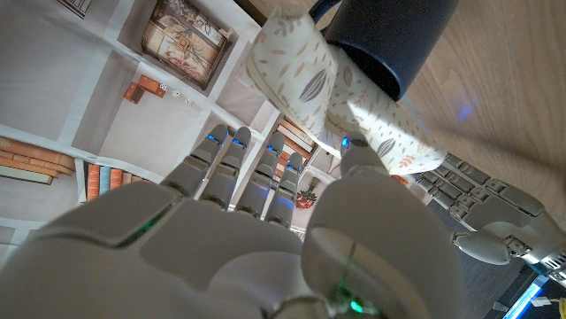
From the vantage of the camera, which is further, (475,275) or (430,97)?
(475,275)

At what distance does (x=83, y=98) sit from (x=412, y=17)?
0.491 meters

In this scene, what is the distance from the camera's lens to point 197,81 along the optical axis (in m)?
0.424

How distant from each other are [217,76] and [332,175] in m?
0.453

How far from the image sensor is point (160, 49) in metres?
0.375

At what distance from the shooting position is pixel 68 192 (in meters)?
0.391

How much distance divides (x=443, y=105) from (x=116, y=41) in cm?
57.1

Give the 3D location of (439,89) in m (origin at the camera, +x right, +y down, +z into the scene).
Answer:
(0.243, -0.104, 0.297)

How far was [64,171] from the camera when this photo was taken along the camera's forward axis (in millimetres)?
374

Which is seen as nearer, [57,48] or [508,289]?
[57,48]

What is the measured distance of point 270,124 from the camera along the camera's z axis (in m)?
0.508

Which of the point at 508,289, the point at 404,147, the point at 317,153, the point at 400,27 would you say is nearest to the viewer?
the point at 400,27

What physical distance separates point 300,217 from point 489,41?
1.909 ft

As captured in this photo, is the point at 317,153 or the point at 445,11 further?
the point at 317,153

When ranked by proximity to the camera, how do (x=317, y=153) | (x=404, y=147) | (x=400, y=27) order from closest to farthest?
(x=400, y=27)
(x=404, y=147)
(x=317, y=153)

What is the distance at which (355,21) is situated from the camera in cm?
13.4

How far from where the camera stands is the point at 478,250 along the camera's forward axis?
0.323 m

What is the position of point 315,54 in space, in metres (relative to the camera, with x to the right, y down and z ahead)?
(0.022, -0.063, 0.121)

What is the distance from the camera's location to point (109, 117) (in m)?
0.378

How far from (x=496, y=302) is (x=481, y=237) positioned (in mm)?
1636

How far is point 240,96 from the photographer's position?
18.04 inches

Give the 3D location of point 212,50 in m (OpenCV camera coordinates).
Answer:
(-0.139, -0.220, 0.410)

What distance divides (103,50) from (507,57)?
56.0 cm
